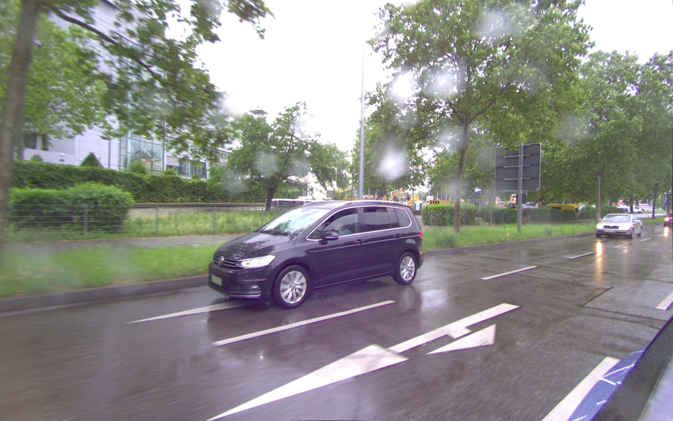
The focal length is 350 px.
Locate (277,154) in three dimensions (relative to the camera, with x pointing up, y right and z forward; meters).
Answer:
(3.60, -3.94, 24.95)

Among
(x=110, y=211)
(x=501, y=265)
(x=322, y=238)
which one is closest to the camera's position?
(x=322, y=238)

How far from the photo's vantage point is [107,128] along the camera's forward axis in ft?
87.7

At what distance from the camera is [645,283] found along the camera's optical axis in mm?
7212

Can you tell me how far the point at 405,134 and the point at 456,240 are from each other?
5817 mm

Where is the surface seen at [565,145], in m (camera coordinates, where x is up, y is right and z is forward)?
(5.17, 20.55, 30.56)

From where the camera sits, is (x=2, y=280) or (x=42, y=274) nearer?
(x=2, y=280)

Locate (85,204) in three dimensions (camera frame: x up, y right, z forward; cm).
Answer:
(9, -995, 1406)

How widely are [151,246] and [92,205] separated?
5.33 meters

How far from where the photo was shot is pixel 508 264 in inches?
381

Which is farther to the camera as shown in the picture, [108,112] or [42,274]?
[108,112]

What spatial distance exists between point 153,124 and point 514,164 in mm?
19445

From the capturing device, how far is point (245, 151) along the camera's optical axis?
83.8ft

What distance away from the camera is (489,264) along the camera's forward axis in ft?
31.4

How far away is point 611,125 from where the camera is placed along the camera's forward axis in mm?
26398

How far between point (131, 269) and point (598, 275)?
1015cm

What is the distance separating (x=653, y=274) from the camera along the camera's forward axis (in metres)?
8.44

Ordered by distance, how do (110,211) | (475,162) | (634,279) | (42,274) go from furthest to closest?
(475,162) > (110,211) > (634,279) > (42,274)

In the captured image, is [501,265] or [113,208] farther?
[113,208]

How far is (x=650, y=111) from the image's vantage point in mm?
28792

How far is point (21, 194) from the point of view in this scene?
13264 millimetres

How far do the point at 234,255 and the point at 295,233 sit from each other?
3.28 feet

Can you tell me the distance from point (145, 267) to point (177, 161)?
4.57 meters
